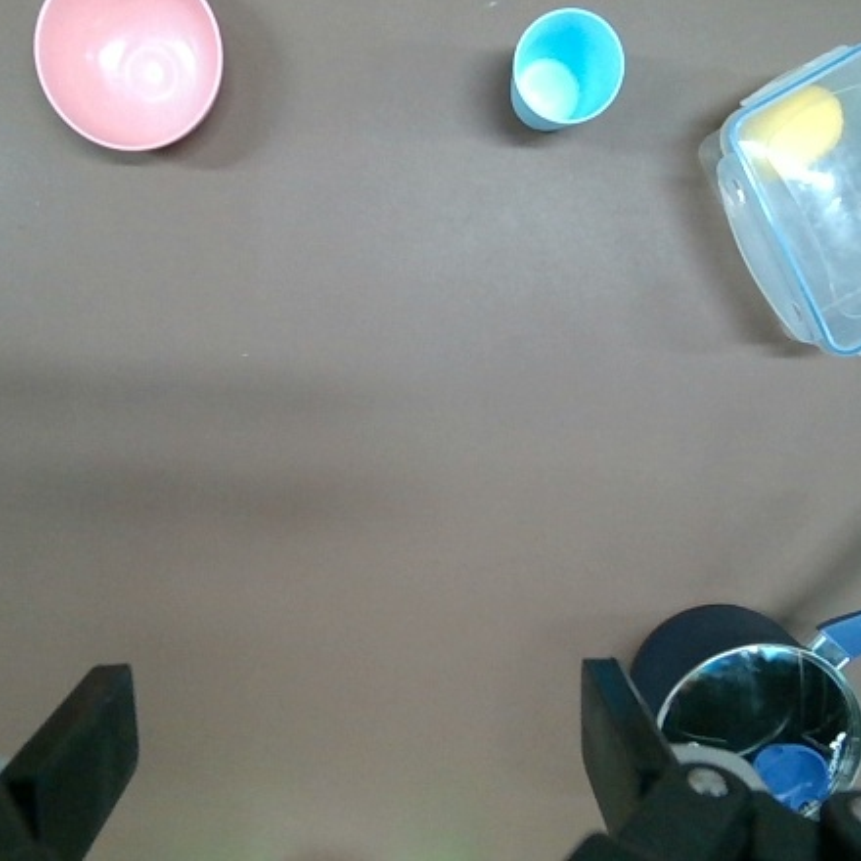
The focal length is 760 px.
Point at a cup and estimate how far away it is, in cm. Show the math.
Location: (570, 53)
Opposite edges: (567, 8), (567, 126)
Apparent size = 126 - 8 = 118 px
True size ≈ 8.5 cm
Distance = focal length × true size / apparent size = 760 × 8.5 / 118 = 54.7 cm
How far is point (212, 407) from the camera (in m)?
0.631
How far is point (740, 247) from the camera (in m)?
0.586
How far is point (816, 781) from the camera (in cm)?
55.8
